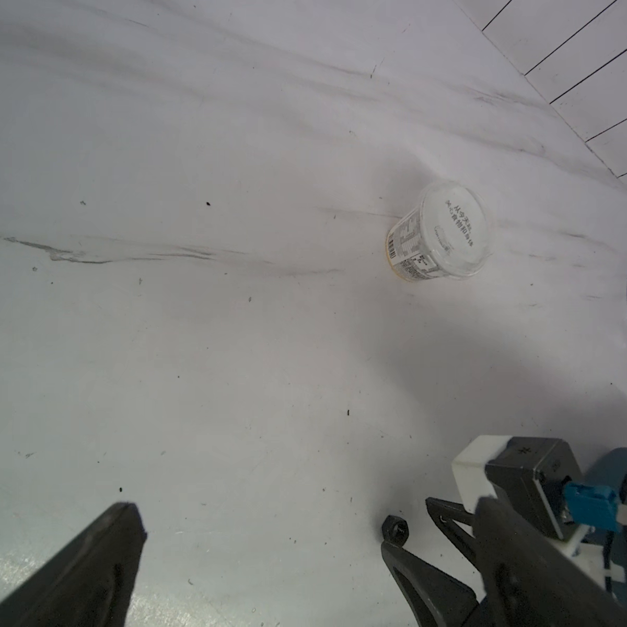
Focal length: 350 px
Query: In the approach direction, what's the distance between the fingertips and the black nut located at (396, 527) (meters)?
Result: Looks like 0.108 meters.
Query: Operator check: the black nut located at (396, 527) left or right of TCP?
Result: Right, I think.
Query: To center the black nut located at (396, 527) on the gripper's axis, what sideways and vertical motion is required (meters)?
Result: It's 0.075 meters to the right and 0.167 meters down in the gripper's frame.
